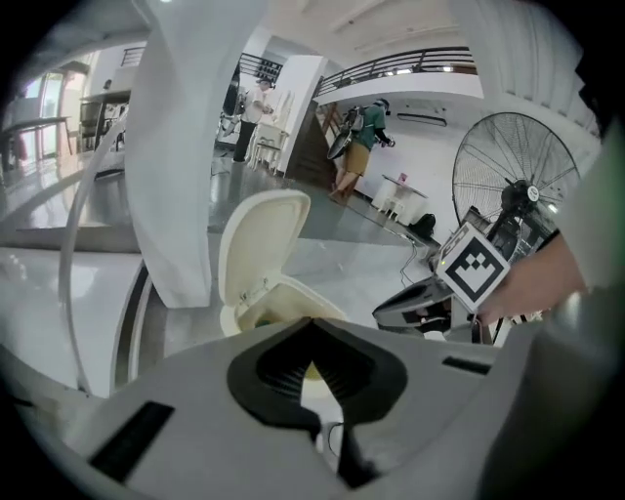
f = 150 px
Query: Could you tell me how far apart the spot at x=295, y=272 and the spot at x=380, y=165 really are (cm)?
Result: 403.1 cm.
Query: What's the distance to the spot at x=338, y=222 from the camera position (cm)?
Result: 128.4 cm.
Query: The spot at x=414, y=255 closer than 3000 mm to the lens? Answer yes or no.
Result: Yes.
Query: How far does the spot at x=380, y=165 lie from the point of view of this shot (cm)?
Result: 350.6 cm.
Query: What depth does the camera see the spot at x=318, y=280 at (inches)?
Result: 40.2 in.
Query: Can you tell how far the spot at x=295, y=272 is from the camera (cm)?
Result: 97.0 cm.
